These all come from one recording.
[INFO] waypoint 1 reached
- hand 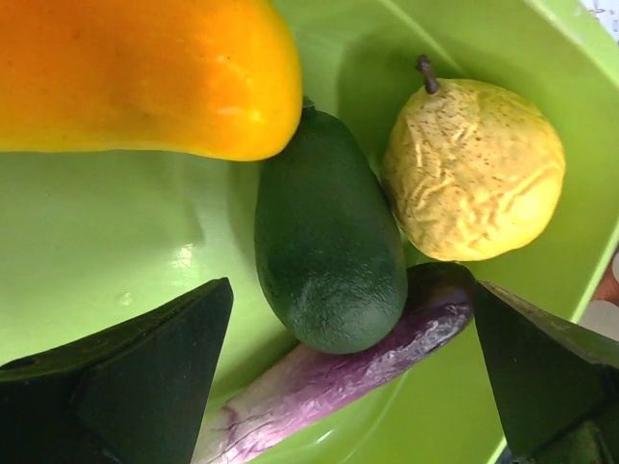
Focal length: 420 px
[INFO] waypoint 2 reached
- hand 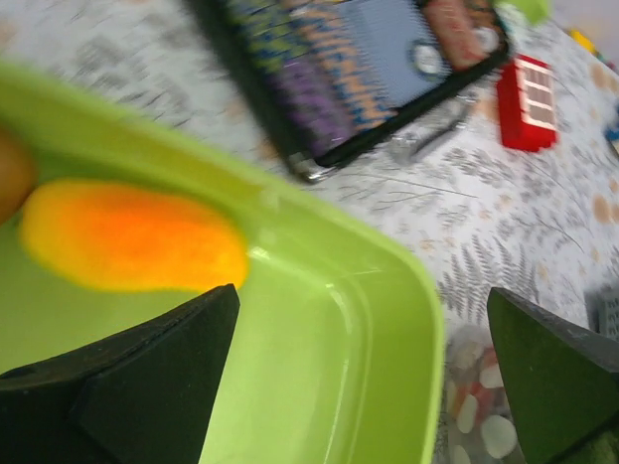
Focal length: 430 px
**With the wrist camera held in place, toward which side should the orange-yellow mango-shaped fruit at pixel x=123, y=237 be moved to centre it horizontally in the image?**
right

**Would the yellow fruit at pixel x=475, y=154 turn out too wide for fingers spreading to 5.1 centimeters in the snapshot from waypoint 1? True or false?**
true

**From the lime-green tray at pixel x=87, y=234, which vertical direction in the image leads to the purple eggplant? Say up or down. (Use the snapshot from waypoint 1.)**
down

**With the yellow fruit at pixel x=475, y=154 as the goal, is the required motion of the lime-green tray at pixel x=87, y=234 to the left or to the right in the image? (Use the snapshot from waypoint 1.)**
right

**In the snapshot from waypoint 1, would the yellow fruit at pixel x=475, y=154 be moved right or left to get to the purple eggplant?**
left

